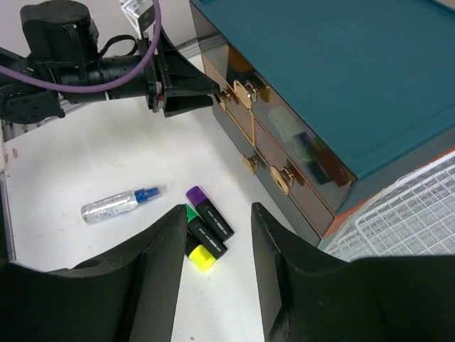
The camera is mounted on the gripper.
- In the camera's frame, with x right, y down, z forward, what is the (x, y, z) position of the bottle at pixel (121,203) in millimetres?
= (-179, 50, 466)
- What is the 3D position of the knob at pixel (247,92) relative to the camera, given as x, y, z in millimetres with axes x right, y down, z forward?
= (20, -89, 313)
